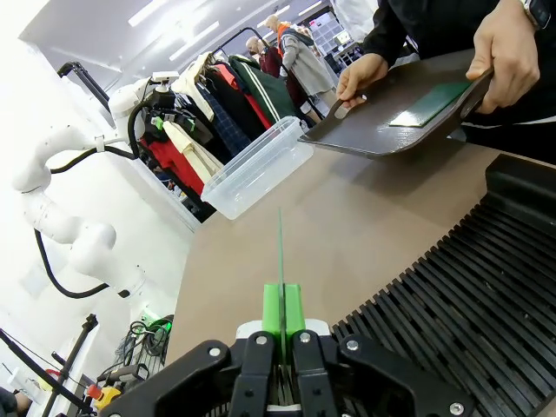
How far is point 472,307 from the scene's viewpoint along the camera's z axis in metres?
0.202

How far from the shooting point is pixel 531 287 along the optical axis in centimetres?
17.2

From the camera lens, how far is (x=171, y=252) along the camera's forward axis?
204.8 cm

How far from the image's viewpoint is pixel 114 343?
116.0cm

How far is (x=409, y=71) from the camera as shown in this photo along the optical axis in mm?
557

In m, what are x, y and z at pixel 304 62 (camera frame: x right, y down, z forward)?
(0.266, -1.555, 2.940)

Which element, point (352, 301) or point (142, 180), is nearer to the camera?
point (352, 301)

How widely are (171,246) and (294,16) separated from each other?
5665mm

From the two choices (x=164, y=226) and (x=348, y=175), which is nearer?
(x=348, y=175)

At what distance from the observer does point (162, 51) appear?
4.176 meters

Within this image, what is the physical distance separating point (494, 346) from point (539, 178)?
0.482ft

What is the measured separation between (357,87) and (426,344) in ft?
1.827

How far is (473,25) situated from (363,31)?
1.935 meters

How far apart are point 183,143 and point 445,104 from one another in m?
1.726

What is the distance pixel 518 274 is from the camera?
189mm

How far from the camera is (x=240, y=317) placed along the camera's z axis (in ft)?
1.428

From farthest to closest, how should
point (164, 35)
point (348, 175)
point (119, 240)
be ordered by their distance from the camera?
1. point (164, 35)
2. point (119, 240)
3. point (348, 175)

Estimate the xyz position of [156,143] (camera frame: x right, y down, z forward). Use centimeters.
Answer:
(-82.7, -48.3, 199.5)

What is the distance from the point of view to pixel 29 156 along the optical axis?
73.4 cm

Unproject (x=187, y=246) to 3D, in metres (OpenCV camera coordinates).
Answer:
(-0.621, 0.215, 2.076)

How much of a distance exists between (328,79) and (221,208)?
2767mm

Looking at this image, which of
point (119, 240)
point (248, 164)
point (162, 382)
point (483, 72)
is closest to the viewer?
point (162, 382)

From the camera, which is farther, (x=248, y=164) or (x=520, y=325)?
(x=248, y=164)
